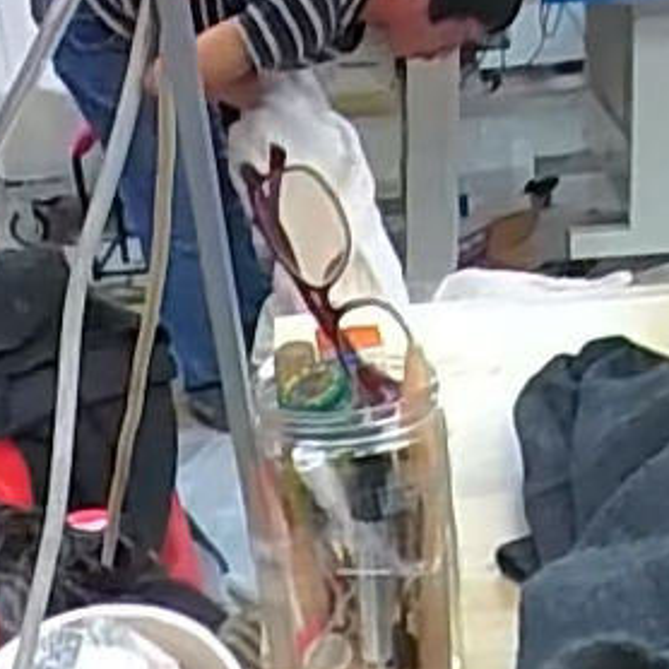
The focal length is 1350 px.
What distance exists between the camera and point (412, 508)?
0.573 metres

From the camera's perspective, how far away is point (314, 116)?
8.227 ft

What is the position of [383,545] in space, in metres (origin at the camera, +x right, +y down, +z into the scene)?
(0.021, 0.089, 0.568)

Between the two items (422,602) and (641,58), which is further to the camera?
(641,58)

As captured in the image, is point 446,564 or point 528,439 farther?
point 528,439

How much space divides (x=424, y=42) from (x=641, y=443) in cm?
157.5

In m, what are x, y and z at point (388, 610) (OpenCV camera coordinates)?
(0.024, 0.123, 0.596)

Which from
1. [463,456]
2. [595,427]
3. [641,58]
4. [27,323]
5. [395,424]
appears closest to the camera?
[395,424]

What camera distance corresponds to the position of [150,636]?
66.1cm

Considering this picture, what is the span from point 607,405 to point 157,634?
0.284 m

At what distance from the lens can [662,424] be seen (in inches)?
26.91

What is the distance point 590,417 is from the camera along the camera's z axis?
0.760 m

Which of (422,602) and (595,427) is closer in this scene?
(422,602)

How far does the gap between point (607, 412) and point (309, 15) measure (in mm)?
1520

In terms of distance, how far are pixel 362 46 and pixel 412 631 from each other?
6.079ft

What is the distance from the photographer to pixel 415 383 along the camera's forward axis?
57.2 cm

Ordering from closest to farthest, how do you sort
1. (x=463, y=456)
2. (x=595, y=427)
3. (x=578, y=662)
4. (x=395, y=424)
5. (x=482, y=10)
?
(x=578, y=662)
(x=395, y=424)
(x=595, y=427)
(x=463, y=456)
(x=482, y=10)

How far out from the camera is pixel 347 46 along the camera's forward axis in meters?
2.279

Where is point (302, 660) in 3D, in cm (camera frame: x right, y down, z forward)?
(-1.5, 15.4, 62.8)

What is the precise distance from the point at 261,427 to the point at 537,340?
0.423 m

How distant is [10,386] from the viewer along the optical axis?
1.501 metres

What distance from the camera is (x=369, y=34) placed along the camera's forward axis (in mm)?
2280

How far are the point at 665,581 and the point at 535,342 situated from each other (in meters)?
0.437
